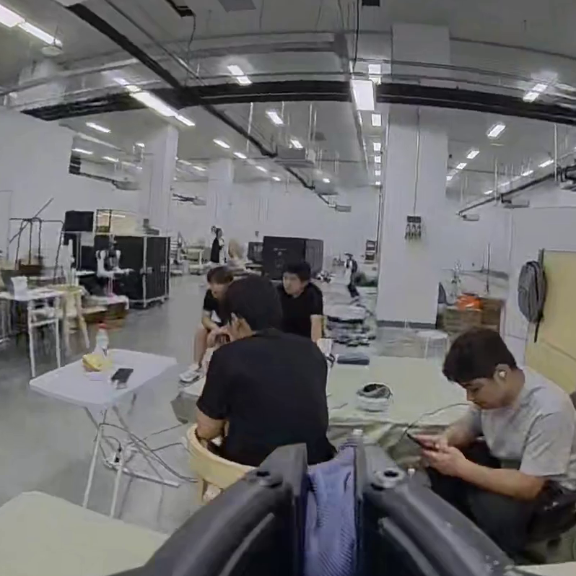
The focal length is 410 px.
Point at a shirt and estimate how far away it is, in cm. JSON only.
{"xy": [265, 384], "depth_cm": 116.3}
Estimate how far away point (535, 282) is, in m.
2.831
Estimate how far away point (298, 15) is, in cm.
595.2
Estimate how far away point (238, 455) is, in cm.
108.9
